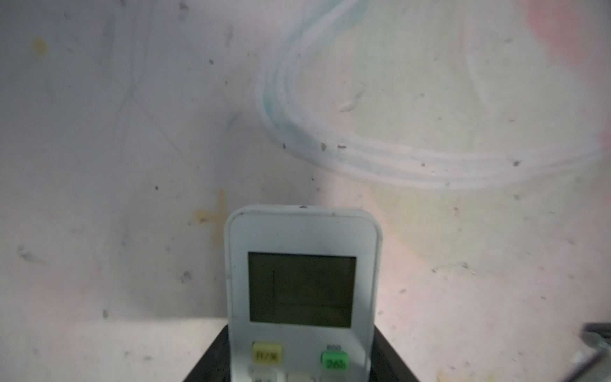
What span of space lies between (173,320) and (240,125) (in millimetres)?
92

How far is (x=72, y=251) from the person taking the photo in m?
0.09

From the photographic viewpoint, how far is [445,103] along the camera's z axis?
0.364 ft

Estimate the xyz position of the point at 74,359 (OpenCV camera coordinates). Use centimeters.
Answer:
(-10.3, 6.4, 9.8)

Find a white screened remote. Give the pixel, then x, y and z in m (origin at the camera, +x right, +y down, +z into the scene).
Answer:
[302, 238], at (0.002, 0.008, 0.063)

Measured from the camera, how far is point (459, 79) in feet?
0.36

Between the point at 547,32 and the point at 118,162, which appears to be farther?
the point at 547,32

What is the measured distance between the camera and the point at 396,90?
0.343 ft

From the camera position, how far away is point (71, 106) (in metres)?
0.08

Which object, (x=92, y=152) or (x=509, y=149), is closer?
(x=92, y=152)

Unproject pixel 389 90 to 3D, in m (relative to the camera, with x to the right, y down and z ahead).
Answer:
(0.045, -0.054, 0.104)

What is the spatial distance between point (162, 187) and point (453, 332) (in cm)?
18.9

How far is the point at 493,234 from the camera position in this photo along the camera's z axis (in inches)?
5.24

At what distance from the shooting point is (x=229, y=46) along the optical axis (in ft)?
0.29

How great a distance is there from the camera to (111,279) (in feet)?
0.31

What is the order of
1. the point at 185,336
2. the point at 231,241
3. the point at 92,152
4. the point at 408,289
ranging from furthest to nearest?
the point at 408,289, the point at 185,336, the point at 92,152, the point at 231,241
